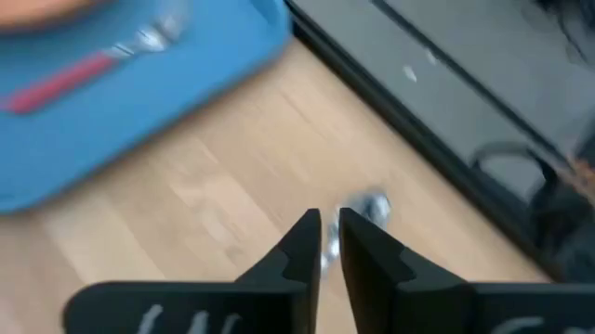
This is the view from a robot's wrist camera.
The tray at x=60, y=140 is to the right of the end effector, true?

no

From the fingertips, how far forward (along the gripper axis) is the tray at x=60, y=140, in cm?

About 16.3 centimeters along the axis.

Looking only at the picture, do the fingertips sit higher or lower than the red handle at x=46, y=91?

In the picture, the fingertips appear lower than the red handle at x=46, y=91.

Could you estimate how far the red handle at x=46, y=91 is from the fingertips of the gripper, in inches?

Distance is 12.0 inches.

